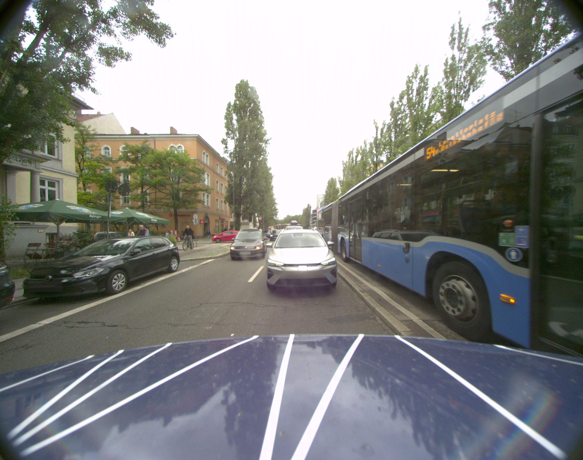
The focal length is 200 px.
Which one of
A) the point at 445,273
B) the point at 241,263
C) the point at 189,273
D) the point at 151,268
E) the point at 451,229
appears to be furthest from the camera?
the point at 241,263

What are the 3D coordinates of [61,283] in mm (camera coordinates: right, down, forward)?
(-5001, 1105, 4435)

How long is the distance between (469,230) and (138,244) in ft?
25.9

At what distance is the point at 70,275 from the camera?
4.58 m

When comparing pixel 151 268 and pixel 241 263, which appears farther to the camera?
pixel 241 263

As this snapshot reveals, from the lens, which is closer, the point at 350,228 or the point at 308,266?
the point at 308,266

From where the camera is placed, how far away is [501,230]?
2.05m

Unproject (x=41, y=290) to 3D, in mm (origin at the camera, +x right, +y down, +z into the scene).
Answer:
(-5287, 1236, 4305)

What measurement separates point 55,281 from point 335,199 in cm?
7937

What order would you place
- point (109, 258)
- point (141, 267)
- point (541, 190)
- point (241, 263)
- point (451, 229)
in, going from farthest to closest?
point (241, 263) > point (141, 267) > point (109, 258) > point (541, 190) > point (451, 229)

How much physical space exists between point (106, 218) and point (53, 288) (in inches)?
265

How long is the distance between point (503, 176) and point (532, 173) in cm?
223

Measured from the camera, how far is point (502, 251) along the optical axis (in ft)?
8.04

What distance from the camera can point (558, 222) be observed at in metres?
2.92

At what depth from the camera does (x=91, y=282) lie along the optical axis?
470cm

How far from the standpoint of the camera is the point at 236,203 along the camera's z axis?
35137mm

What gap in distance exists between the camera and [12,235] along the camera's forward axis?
6629mm

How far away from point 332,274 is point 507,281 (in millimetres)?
2844

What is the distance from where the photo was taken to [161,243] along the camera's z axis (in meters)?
7.47

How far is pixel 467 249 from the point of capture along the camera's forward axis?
2.32 metres

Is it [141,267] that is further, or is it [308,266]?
[141,267]

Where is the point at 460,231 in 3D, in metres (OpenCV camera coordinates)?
(2.26, -0.02, 2.75)

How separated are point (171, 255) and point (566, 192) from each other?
9.83 m
